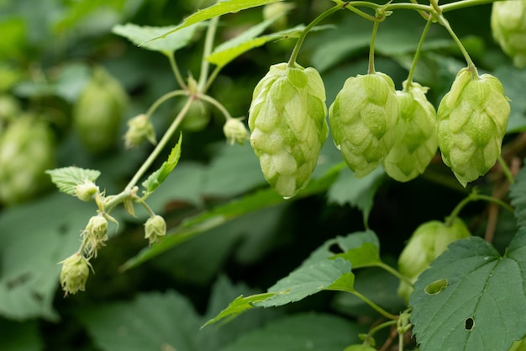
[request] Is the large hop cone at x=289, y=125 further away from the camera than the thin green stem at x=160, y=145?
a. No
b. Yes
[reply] a
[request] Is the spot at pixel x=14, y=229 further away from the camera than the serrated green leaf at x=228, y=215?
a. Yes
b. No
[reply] a
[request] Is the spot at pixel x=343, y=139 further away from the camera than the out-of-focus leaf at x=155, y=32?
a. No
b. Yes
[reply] a
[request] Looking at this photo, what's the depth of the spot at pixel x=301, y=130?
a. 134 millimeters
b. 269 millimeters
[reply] b
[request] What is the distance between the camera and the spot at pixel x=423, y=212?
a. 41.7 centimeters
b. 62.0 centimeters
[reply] a
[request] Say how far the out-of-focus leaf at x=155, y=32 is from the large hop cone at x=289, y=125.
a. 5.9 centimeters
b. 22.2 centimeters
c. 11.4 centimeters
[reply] c
